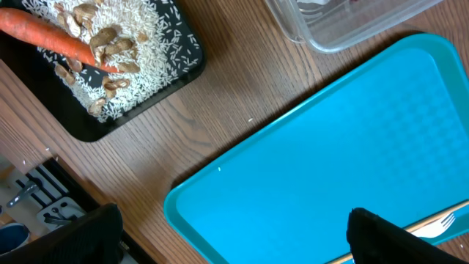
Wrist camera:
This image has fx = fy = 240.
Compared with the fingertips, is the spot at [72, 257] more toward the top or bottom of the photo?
bottom
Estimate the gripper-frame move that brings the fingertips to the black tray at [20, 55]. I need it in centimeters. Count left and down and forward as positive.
[25.0, -3.3, 21.3]
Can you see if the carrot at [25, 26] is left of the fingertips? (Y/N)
Y
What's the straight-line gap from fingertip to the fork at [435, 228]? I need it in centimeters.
40.7
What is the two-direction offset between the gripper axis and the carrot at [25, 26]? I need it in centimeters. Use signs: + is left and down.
[21.8, -6.3]
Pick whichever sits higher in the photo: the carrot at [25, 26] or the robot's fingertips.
the carrot at [25, 26]
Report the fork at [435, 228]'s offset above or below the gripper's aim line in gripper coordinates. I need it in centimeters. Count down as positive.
20.9
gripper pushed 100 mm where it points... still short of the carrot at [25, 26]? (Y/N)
Y
